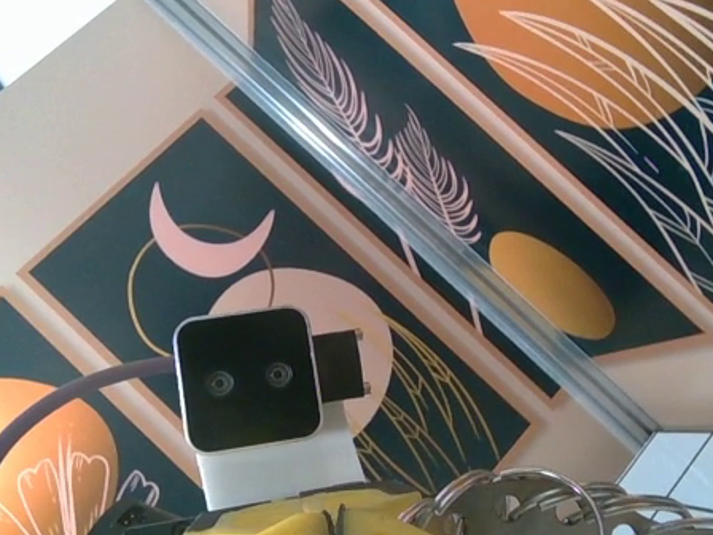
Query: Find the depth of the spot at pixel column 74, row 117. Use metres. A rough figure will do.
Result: Approx. 0.84 metres.
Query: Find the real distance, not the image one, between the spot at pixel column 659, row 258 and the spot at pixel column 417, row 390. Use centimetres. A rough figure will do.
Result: Approx. 35 centimetres.
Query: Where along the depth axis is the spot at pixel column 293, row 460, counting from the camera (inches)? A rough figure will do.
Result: Approx. 8 inches.
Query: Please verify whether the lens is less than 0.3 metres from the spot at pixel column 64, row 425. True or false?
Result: False.
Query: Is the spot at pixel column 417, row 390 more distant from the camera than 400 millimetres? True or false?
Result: True.
